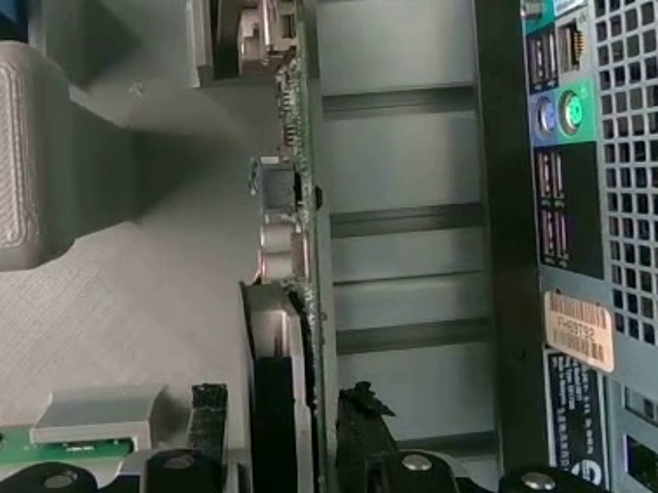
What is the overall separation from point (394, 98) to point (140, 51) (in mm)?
86

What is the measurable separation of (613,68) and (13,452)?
0.197m

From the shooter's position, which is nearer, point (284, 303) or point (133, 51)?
point (284, 303)

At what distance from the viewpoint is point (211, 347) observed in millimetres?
227

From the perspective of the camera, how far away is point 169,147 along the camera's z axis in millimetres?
219

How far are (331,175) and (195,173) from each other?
0.045 metres

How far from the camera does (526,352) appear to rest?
22.8 cm

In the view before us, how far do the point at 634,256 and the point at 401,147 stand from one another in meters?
0.084

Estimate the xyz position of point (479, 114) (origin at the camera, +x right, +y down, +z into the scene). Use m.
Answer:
(0.047, -0.042, 0.221)

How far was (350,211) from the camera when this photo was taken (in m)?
0.233

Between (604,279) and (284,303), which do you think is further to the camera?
(604,279)

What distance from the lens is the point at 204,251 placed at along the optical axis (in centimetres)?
22.4

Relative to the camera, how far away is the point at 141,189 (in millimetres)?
219

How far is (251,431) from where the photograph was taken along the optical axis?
0.139 metres

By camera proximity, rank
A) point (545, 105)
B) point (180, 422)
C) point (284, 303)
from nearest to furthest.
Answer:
point (284, 303) → point (545, 105) → point (180, 422)

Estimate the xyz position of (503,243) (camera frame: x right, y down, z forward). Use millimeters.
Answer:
(54, -1, 223)

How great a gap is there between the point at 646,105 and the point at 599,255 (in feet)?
0.143

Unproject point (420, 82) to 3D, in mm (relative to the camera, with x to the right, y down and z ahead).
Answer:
(30, -55, 232)

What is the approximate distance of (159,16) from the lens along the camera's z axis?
21.5cm

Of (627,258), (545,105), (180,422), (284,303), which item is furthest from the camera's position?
(180,422)

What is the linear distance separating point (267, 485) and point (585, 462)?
0.432ft

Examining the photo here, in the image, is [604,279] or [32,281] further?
[32,281]

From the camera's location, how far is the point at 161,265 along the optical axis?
22.2cm
